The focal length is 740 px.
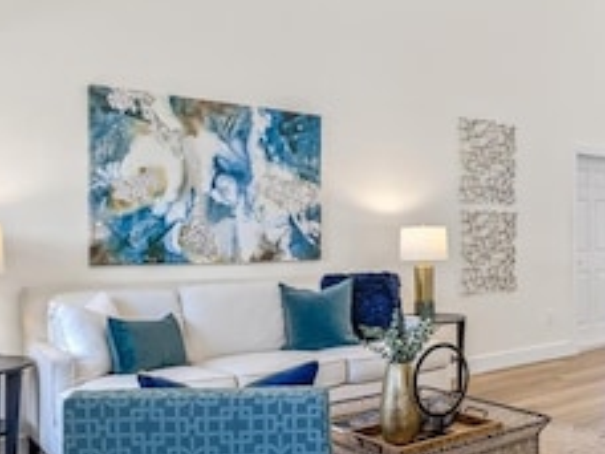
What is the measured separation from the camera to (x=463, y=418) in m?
3.03

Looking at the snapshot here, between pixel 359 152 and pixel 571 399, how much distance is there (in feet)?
7.85

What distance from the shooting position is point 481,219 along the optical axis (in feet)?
20.4

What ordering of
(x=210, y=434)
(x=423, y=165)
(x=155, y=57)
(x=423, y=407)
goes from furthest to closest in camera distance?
1. (x=423, y=165)
2. (x=155, y=57)
3. (x=423, y=407)
4. (x=210, y=434)

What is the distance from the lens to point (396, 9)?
5.82m

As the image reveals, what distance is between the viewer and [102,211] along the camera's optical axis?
181 inches

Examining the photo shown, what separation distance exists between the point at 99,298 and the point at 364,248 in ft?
6.71

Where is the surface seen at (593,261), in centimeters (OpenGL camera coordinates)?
(302, -36, -724)

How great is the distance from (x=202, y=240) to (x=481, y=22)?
3.17 metres

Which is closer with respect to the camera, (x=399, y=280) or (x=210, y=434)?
(x=210, y=434)

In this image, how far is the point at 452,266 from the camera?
604 cm

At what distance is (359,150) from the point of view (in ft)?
18.4

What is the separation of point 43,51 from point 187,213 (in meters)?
1.20

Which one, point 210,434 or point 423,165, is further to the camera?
point 423,165

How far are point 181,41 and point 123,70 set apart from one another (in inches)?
16.9

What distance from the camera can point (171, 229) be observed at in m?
4.83

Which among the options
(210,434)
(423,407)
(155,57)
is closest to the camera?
(210,434)

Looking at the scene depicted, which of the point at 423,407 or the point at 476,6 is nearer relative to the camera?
the point at 423,407

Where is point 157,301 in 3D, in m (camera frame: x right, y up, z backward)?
(-0.78, -0.43, -4.48)

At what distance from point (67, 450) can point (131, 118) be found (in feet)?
10.8

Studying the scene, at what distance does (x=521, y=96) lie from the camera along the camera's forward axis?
21.5 ft

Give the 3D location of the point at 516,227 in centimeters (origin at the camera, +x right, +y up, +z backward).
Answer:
(195, 0, -646)

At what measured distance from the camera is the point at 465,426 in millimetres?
2928
